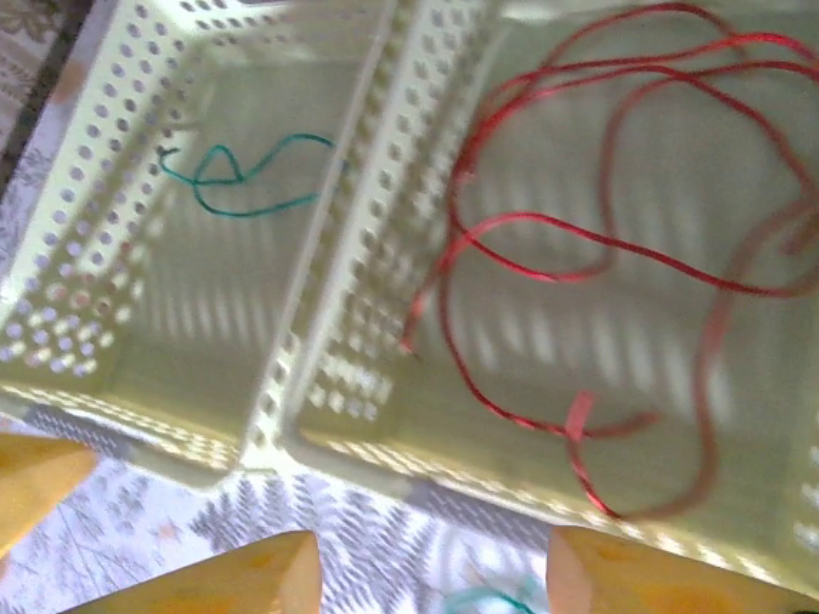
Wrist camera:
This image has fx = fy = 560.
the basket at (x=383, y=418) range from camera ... 0.292 metres
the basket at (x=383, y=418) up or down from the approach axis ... down
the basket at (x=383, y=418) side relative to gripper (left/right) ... left
